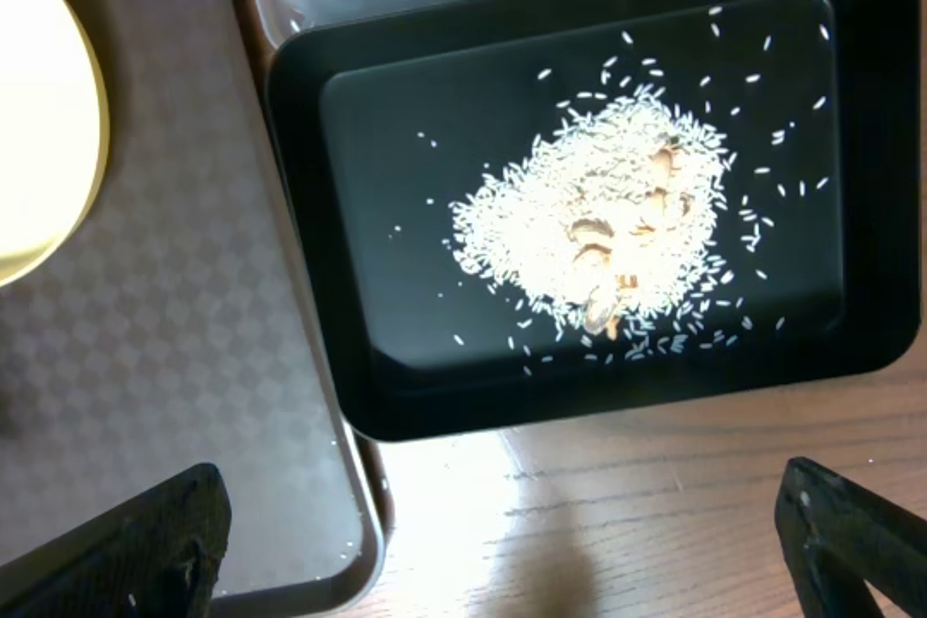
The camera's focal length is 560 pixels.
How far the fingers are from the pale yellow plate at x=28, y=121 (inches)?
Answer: 12.6 in.
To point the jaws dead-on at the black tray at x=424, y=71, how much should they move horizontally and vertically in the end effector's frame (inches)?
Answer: 1.3 in left and 2.5 in up.
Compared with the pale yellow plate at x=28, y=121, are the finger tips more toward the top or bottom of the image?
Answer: Bottom.
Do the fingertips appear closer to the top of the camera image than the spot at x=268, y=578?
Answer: Yes.
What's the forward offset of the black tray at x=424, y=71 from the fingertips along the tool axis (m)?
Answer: 0.220 m.
